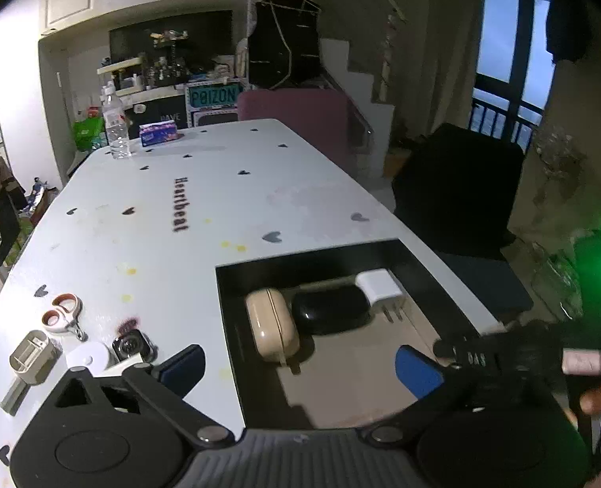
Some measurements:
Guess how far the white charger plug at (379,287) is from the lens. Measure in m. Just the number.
0.306
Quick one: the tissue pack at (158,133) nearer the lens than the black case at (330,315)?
no
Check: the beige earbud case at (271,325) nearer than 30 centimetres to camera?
yes
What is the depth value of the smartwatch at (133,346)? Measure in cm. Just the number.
24.5
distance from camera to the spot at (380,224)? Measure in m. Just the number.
0.469
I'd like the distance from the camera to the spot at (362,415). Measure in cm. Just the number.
21.3
